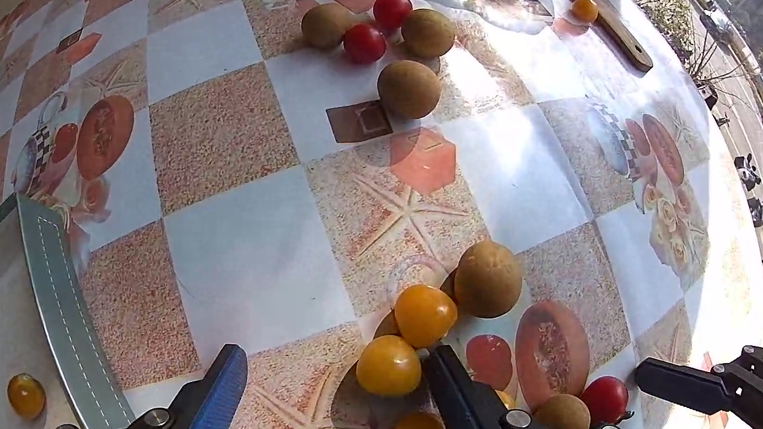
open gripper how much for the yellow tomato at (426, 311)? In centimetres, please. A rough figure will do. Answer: About 2 centimetres
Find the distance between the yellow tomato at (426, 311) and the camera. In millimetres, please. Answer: About 109 millimetres
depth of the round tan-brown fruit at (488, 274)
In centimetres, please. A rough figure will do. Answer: About 11 centimetres
